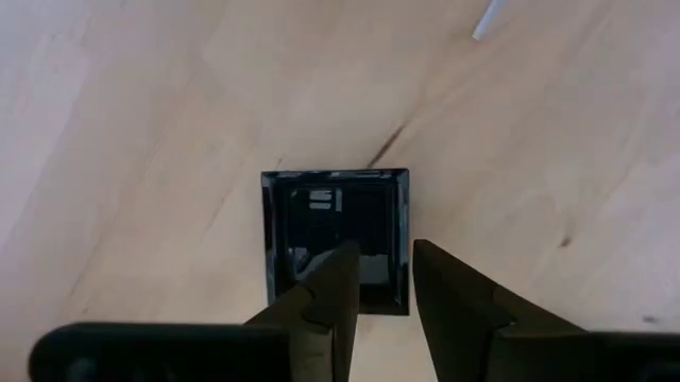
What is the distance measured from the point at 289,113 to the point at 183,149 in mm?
56

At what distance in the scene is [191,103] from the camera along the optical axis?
165 millimetres

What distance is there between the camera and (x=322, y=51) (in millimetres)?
155

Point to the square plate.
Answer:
[337,241]

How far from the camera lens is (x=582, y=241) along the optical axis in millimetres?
148

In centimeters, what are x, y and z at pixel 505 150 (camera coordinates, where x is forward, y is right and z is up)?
(14.9, 7.0, 1.9)

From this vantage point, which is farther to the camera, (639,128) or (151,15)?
(151,15)

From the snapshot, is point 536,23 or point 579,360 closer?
point 579,360

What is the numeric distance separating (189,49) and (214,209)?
0.254ft

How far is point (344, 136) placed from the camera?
0.157 m

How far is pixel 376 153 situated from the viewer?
0.156 m

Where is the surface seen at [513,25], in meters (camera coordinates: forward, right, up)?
(0.143, 0.072, 0.071)

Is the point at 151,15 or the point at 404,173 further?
the point at 151,15

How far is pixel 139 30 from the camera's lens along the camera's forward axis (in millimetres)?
165

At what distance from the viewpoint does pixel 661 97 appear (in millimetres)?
139

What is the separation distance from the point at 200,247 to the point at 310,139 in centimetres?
7.8

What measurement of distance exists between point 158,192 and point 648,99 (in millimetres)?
223

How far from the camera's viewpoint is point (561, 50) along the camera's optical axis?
14.2 centimetres
